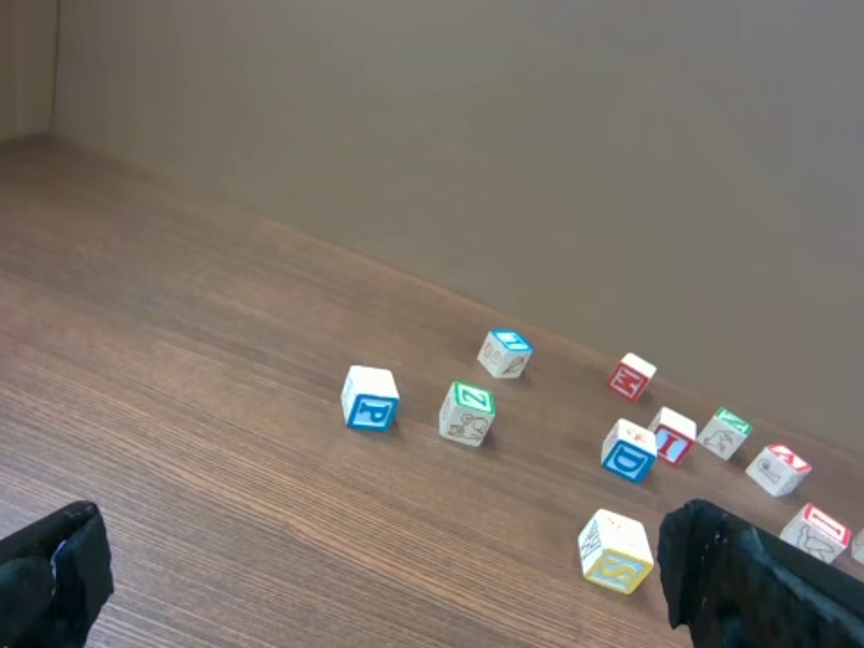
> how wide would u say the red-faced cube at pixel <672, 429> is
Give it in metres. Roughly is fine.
0.04
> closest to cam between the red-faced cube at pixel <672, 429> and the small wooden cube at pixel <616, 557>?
small wooden cube
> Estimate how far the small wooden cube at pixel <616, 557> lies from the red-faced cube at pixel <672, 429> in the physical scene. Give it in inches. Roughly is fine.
7
